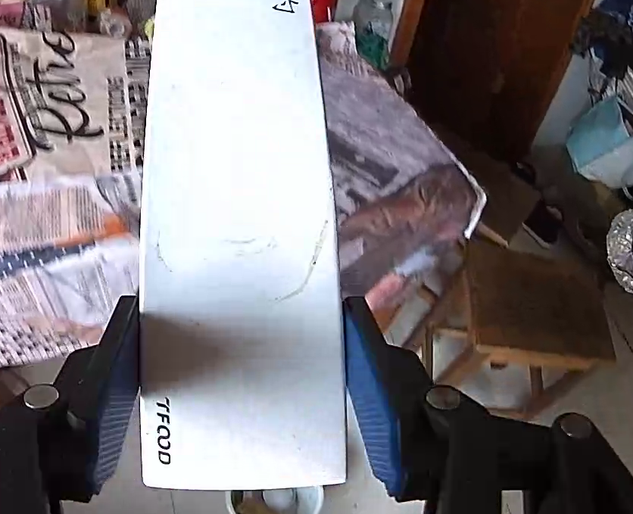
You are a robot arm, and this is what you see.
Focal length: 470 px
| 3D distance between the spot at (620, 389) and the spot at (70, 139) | 163.2 cm |
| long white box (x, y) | (238, 188) |
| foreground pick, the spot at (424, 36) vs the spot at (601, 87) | the spot at (601, 87) |
